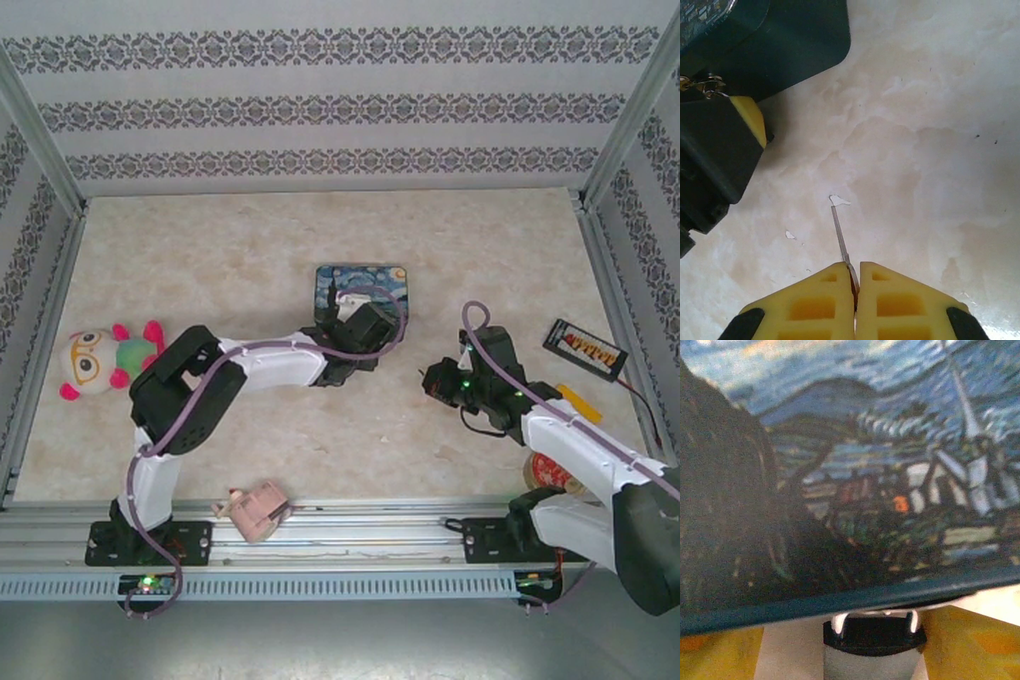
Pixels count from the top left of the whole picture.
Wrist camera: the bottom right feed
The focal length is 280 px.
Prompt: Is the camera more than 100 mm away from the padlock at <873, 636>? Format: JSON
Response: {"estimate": false}

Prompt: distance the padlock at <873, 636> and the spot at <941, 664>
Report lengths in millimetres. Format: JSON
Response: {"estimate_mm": 20}

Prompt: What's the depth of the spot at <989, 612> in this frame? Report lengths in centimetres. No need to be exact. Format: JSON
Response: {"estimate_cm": 11}

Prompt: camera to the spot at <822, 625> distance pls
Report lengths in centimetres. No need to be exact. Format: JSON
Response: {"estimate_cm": 11}

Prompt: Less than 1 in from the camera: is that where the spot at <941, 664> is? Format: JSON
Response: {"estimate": false}

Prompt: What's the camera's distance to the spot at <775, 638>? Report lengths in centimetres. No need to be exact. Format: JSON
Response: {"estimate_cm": 11}

